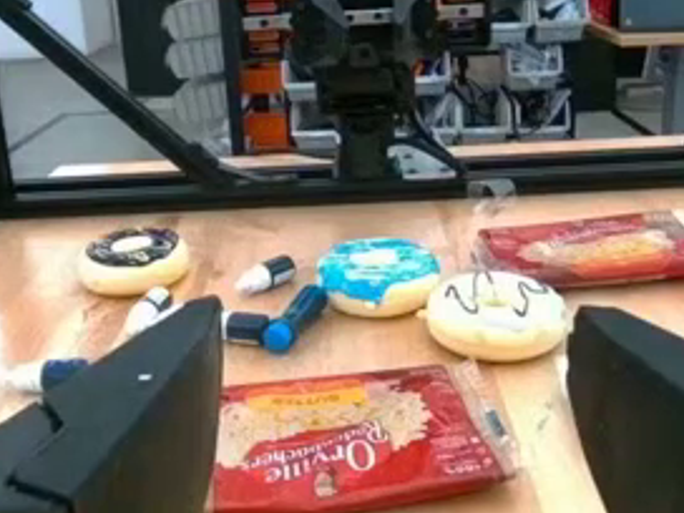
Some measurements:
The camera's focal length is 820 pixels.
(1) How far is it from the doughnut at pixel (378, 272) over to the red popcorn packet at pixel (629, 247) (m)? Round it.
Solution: About 0.20 m, straight-line.
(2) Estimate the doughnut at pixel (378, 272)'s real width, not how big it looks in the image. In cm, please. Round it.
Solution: Just about 8 cm.
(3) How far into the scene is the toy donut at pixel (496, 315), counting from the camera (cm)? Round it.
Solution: I'd estimate 48 cm.
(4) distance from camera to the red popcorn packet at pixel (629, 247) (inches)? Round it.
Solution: Roughly 24 in.
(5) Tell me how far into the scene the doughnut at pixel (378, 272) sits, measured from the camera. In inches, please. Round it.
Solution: It's roughly 21 in from the lens.
